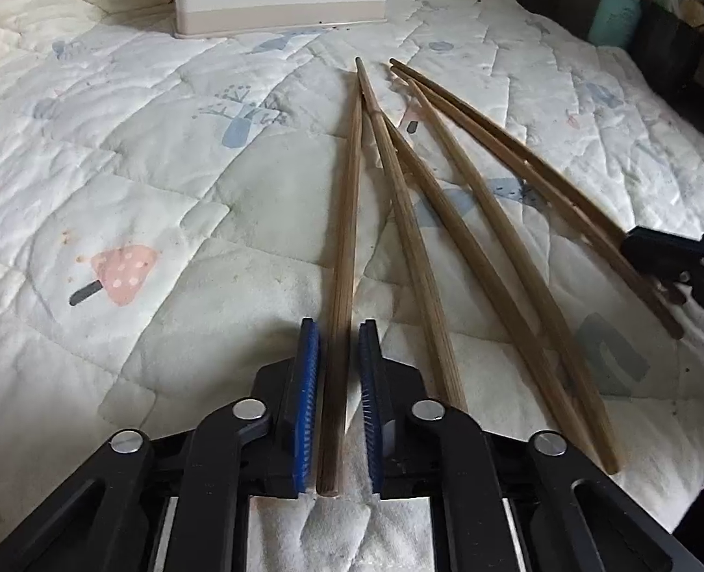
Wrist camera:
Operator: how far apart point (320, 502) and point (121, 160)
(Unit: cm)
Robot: It's about 17.0 centimeters.
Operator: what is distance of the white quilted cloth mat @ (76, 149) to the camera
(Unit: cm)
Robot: I'd estimate 16.4 centimeters.
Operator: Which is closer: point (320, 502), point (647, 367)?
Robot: It looks like point (320, 502) is nearer.
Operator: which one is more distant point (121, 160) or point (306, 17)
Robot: Point (306, 17) sits farther back.
